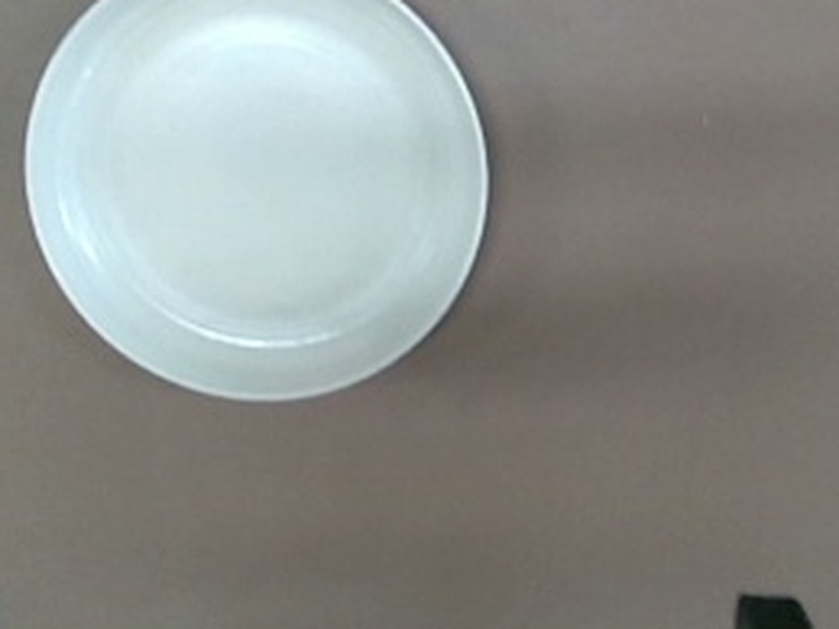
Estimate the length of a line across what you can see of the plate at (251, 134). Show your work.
True size ≈ 19.7 cm
Opposite edges: (27, 171), (487, 171)
Size in pixels = 487 − 27 = 460 px
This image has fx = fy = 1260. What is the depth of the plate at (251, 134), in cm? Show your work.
Depth = focal length × true size / size in pixels = 1260 × 19.7 / 460 = 54.0 cm
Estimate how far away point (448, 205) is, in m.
0.544
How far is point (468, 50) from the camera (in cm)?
54.6
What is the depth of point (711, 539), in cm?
58.8
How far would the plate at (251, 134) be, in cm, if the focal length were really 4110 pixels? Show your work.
Depth = focal length × true size / size in pixels = 4110 × 19.7 / 460 = 176.0 cm
